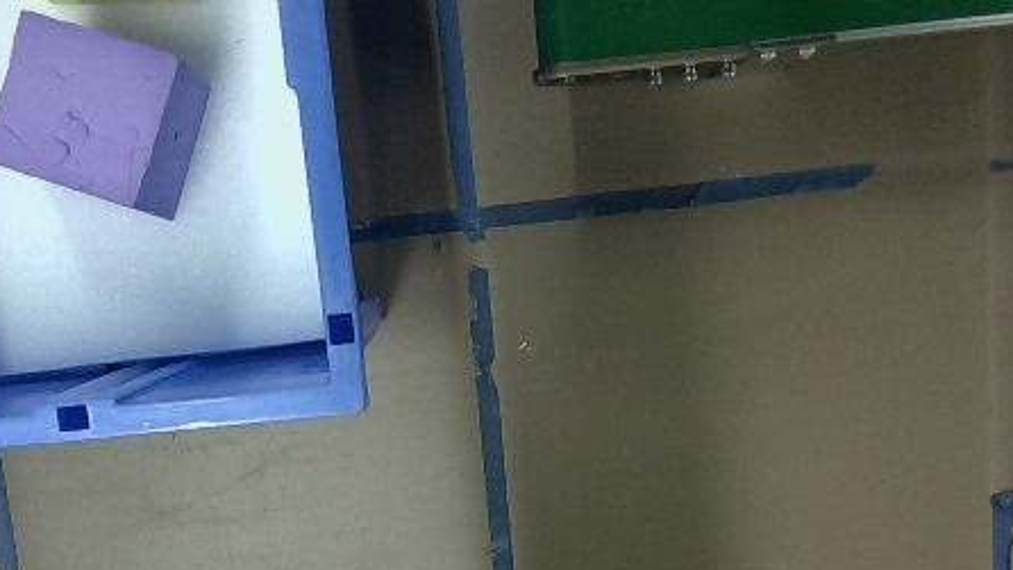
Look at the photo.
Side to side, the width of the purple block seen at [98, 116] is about 73mm.
